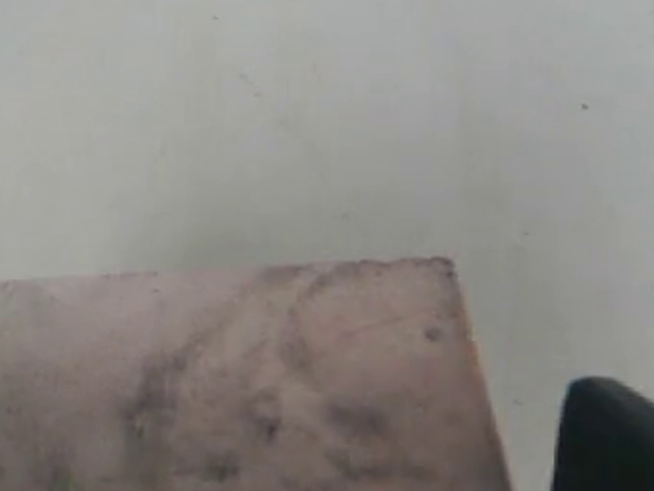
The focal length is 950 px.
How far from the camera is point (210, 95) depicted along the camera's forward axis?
309mm

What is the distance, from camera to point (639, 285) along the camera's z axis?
25.2 centimetres

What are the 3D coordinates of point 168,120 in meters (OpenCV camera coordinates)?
(-0.051, -0.040, 0.301)

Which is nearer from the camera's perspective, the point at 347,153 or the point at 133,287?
the point at 133,287

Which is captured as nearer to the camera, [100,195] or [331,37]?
[100,195]

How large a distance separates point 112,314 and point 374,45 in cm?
20.2

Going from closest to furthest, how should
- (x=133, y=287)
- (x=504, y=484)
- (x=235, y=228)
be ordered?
1. (x=504, y=484)
2. (x=133, y=287)
3. (x=235, y=228)

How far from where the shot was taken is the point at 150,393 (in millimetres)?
135

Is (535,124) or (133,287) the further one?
(535,124)

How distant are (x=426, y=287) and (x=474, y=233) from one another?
120 millimetres

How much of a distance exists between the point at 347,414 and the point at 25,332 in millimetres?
50

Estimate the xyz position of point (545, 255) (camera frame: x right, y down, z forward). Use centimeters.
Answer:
(5.7, 0.2, 25.9)

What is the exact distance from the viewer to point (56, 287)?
148 mm

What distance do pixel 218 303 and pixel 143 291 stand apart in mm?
12

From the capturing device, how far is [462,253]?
0.852 ft

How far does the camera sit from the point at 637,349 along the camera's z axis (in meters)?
0.239

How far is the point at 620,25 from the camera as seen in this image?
1.068ft

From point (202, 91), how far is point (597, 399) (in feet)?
0.718

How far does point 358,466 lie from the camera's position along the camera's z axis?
0.127 m

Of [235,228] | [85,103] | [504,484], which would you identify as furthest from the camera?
[85,103]

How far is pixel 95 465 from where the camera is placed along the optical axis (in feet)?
0.417

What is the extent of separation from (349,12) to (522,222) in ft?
0.372

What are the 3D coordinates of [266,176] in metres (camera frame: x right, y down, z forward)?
(-0.018, -0.021, 0.282)
